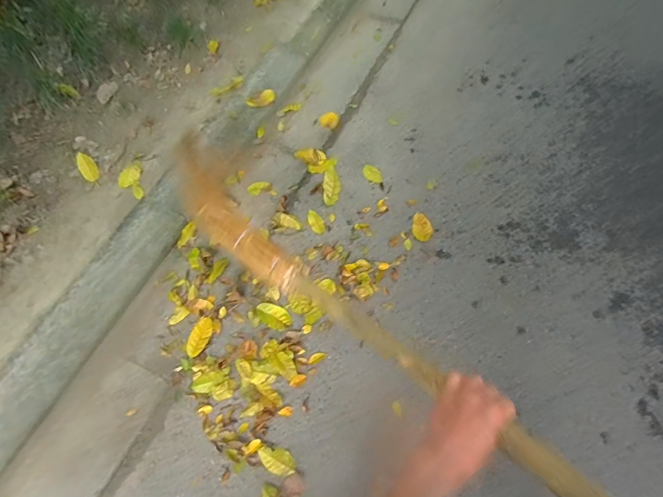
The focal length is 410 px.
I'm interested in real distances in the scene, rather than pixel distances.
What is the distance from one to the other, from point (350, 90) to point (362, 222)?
28.88 inches

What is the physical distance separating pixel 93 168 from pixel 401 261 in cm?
124.5

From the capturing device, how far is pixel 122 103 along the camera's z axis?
1.698 m

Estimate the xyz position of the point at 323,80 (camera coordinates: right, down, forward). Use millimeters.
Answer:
(-35, -773, 1868)

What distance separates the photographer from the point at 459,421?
43.7cm

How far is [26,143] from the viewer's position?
4.995 feet

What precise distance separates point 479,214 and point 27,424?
1585mm

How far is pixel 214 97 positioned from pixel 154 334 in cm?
104.5

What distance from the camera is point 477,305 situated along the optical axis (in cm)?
131.0

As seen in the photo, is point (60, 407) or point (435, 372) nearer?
point (435, 372)

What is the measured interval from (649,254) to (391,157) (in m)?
0.946

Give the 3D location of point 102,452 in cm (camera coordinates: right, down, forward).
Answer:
(-64.3, 57.4, 114.2)

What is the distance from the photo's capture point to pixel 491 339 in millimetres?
1250

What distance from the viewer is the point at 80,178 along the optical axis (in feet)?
5.161

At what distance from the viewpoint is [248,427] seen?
1.161 m

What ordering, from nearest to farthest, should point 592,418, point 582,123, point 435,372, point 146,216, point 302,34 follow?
1. point 435,372
2. point 592,418
3. point 146,216
4. point 582,123
5. point 302,34

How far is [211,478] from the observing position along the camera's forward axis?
109.8 cm

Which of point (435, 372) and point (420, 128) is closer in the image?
point (435, 372)

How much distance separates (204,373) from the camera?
48.62 inches

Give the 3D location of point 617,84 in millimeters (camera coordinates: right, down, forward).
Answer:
(1224, -702, 1734)

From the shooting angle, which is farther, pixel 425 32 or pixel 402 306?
pixel 425 32

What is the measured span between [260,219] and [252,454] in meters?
0.814

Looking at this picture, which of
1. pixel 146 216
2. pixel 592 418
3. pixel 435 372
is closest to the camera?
pixel 435 372
